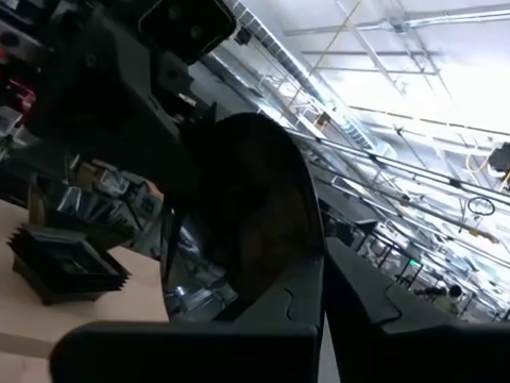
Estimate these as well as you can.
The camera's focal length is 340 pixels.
Operator: Edge to edge, how wide is the square black dish near column 69, row 270?
A: 29 cm B: 7 cm C: 4 cm D: 15 cm
Robot: B
